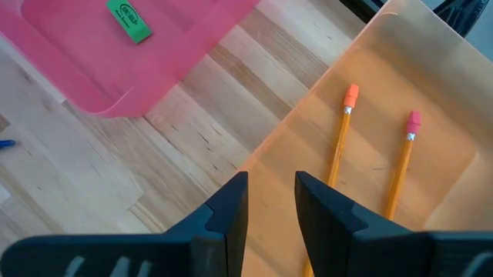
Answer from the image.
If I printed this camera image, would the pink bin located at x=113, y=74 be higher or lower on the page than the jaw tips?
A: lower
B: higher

B: higher

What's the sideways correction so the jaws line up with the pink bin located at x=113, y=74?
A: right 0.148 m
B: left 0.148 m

B: left 0.148 m

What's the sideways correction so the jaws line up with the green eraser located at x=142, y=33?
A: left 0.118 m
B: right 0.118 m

A: left 0.118 m

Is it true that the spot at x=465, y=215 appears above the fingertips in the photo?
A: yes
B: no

B: no

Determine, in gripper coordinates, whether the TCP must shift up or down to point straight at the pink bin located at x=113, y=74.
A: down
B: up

B: up

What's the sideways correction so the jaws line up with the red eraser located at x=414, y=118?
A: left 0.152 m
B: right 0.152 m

B: right 0.152 m

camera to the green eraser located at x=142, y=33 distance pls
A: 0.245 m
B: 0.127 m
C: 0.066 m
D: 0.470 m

A: 0.245 m

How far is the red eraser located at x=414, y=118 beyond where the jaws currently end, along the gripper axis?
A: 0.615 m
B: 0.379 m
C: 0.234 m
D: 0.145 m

D: 0.145 m

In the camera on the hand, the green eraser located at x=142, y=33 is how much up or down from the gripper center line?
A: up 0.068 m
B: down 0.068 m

A: up 0.068 m

